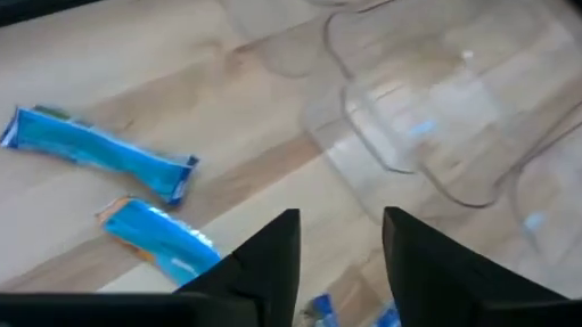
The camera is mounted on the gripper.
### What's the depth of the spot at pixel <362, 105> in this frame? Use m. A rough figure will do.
0.36 metres.

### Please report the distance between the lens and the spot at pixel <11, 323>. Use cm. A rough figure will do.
4 centimetres.

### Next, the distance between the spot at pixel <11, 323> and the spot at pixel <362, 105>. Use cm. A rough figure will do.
35 centimetres.

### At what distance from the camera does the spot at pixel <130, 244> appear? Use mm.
266 millimetres.

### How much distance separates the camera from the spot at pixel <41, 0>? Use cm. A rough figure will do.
31 centimetres.

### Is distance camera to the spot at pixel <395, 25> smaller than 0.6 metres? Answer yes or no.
Yes.

